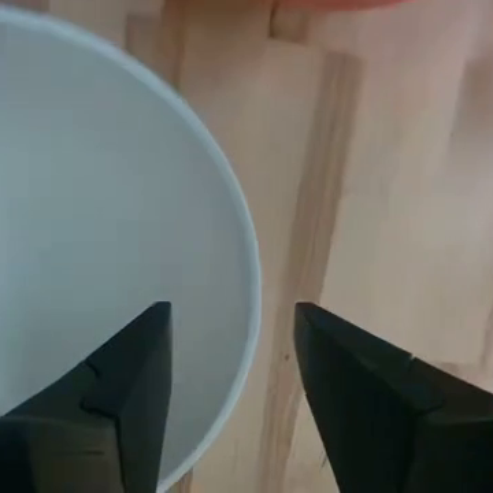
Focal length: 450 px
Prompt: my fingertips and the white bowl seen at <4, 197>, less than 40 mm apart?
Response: no

